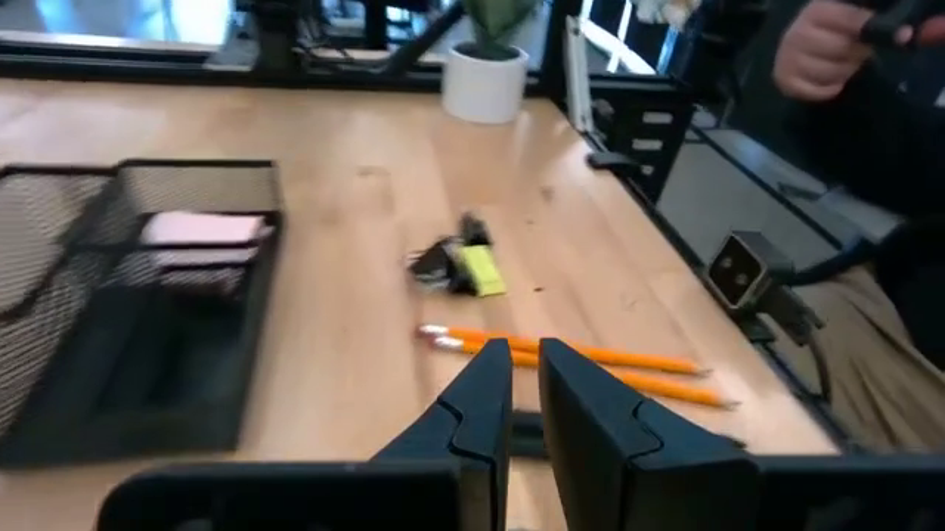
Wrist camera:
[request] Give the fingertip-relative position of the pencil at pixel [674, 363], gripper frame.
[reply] right by 114 mm, down by 102 mm, forward by 167 mm
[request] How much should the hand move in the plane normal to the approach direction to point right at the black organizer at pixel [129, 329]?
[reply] left by 210 mm, down by 70 mm
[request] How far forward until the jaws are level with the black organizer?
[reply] 147 mm
